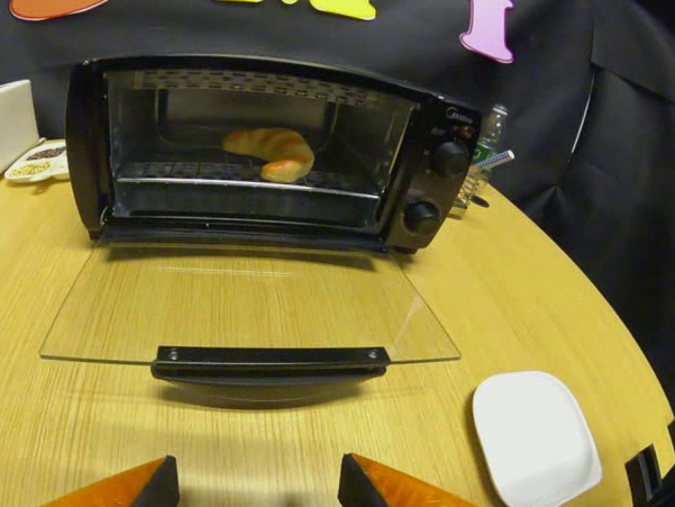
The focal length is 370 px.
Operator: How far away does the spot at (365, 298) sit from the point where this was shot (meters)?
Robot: 0.292 meters.
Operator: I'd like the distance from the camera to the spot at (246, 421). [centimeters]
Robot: 17.4 centimeters.
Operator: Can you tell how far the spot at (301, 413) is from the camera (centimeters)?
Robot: 18.7 centimeters.
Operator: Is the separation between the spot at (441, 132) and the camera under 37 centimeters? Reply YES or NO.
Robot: YES.
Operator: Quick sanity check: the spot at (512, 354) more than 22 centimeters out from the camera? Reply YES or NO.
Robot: YES.
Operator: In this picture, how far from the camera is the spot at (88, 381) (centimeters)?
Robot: 16.2 centimeters.
